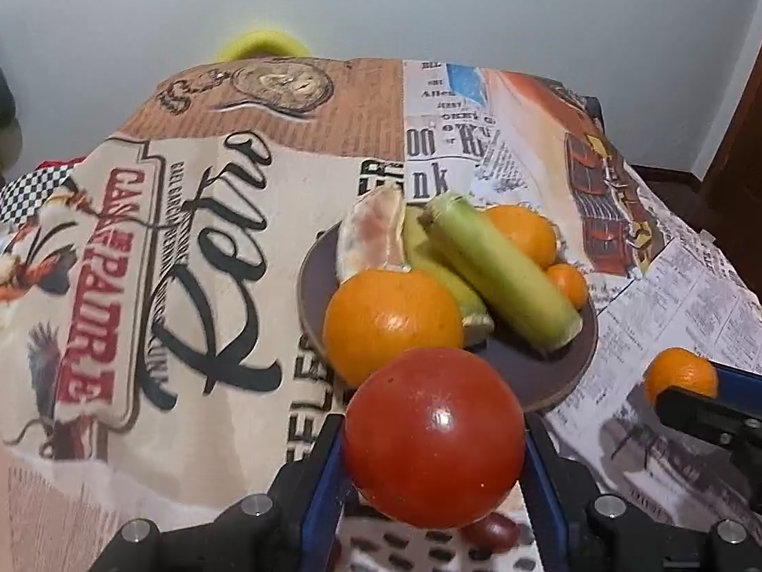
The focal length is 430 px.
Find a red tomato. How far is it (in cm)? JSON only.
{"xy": [433, 430], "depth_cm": 9.8}
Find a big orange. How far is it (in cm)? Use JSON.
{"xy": [379, 315], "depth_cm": 18.1}
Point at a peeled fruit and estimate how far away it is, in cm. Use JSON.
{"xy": [371, 233], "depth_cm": 26.5}
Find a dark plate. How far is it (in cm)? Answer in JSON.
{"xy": [540, 383], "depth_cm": 23.2}
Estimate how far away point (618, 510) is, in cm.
7.3
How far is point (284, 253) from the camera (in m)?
0.286
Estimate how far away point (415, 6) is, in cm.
102.3
